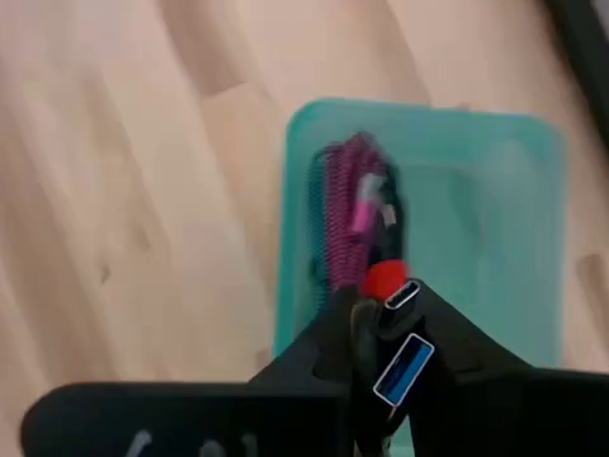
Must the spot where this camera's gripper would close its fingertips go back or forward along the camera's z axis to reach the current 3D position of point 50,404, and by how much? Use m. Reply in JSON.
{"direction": "back", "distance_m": 0.072}

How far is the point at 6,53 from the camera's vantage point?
24.5cm

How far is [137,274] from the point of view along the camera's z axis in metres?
0.236

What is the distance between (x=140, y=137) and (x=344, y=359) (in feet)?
0.702

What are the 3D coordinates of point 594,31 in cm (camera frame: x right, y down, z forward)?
(17.3, -11.8, 23.3)

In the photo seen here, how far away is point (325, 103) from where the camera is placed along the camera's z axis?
0.243 m

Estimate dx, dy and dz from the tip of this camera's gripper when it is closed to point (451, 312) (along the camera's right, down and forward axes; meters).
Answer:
(0.012, -0.002, -0.027)

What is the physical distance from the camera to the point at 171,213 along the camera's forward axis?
23.9 cm

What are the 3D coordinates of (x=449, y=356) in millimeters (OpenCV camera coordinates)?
(24, 21, 65)

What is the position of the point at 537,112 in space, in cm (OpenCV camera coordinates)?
(14.5, -7.2, 24.5)

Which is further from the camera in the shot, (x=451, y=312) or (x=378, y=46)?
(x=378, y=46)

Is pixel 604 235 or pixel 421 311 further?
pixel 604 235

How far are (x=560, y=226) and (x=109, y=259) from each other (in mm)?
266

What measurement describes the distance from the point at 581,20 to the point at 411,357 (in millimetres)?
264

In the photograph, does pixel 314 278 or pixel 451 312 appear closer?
pixel 451 312

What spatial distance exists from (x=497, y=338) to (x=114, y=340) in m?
0.218

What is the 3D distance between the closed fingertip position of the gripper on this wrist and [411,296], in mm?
22

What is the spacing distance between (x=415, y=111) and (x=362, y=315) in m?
0.191

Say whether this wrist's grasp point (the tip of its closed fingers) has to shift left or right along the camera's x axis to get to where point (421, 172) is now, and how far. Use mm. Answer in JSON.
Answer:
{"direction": "right", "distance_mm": 52}

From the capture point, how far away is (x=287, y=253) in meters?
0.237

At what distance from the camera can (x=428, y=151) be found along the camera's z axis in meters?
0.241

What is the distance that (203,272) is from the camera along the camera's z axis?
237 mm

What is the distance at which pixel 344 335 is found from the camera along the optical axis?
0.251ft

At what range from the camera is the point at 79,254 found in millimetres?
237

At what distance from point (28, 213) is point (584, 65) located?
33.8cm
